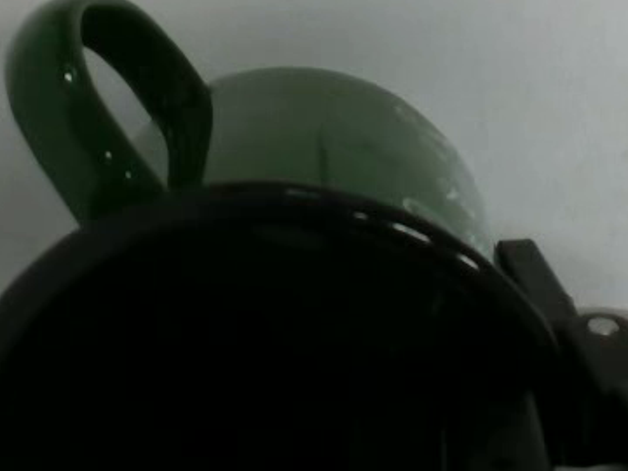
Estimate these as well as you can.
Give the depth of the spot at pixel (515, 177) relative to the camera. Answer in a sentence.
The spot at pixel (515, 177) appears at a camera distance of 9.9 inches.
What depth would a depth sensor at the camera report for the spot at pixel (576, 271)? Answer in a sentence.
The range from the camera to the spot at pixel (576, 271) is 10.0 inches.
Estimate the distance from the camera to the spot at pixel (578, 192). Answer in a sentence.
The camera sees the spot at pixel (578, 192) at a depth of 9.8 inches.
